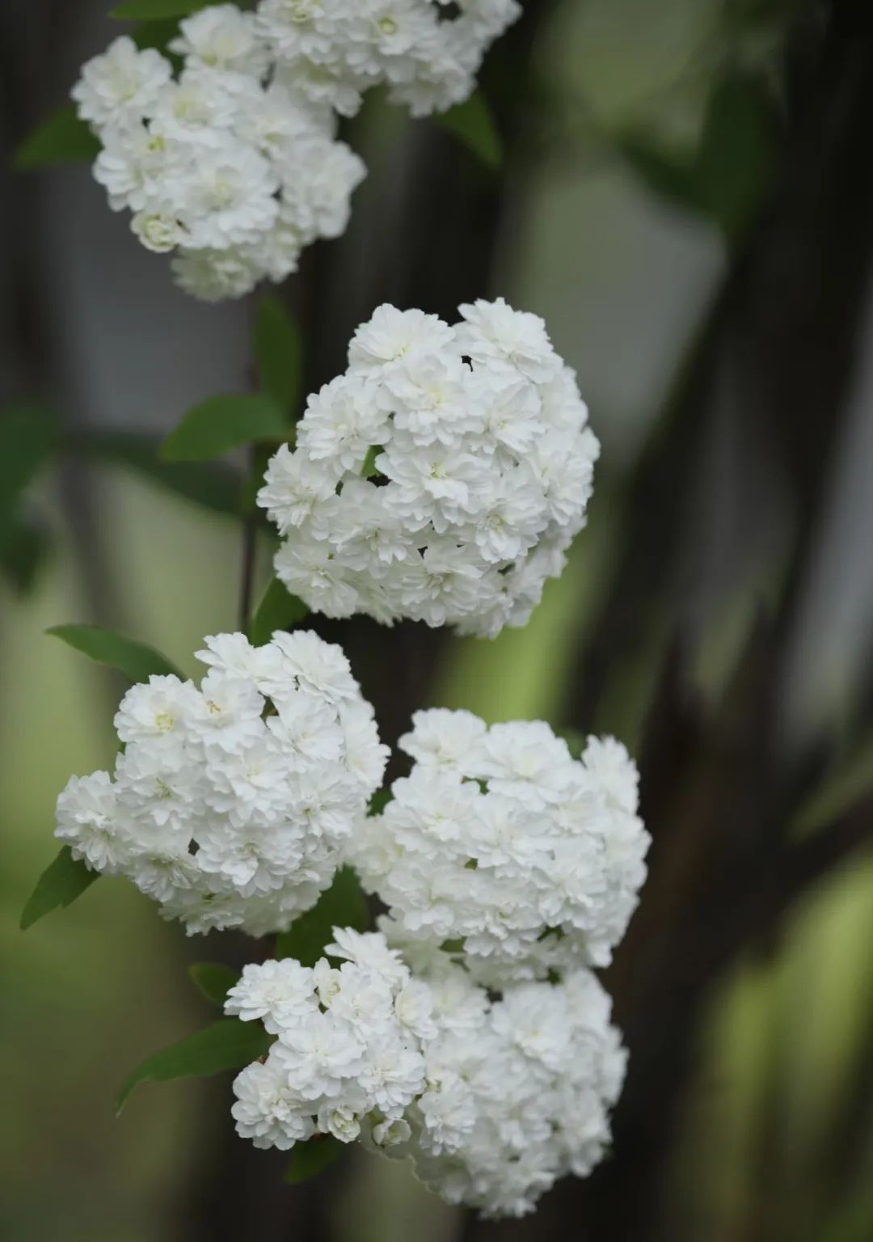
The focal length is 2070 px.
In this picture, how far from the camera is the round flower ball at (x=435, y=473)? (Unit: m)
0.261 m
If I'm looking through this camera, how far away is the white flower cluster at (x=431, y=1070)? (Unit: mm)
267 mm
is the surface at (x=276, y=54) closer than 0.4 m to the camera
yes
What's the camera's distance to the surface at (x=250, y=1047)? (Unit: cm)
26.4 cm
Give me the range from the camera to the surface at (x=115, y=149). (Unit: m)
0.289 m
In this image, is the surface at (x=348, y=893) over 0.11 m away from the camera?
yes
